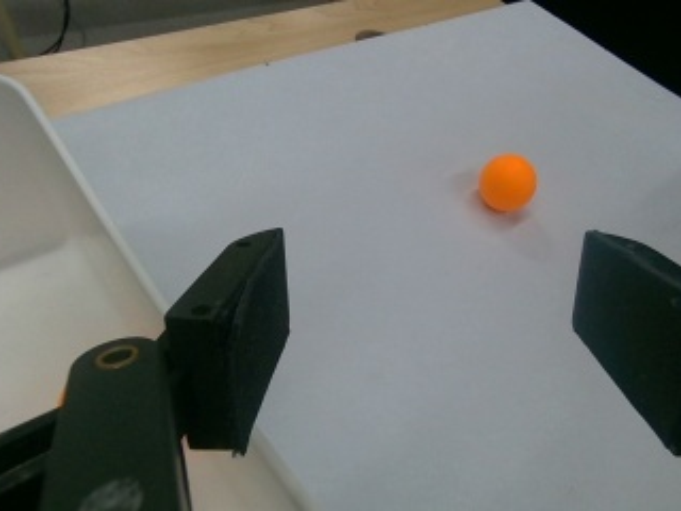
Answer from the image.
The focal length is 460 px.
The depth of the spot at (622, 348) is 0.083 m.
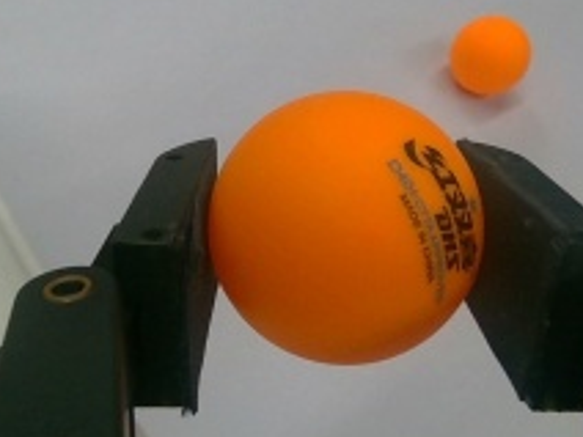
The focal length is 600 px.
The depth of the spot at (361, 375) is 0.230 m.
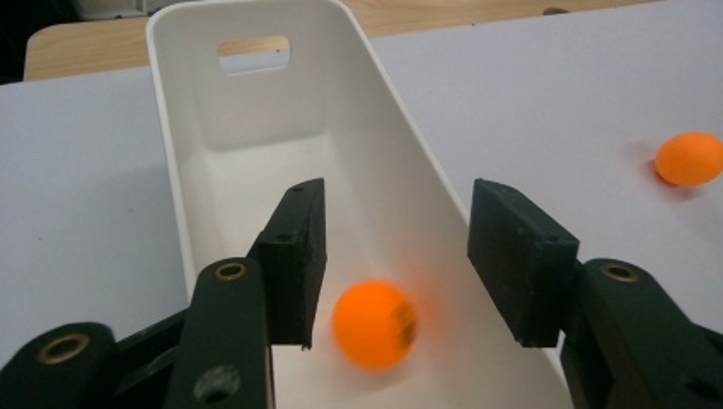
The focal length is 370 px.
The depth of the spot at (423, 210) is 0.165 m.
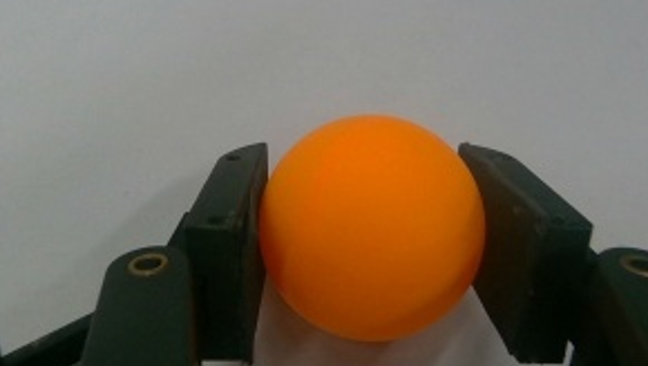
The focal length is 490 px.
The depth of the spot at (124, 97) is 0.131 m.
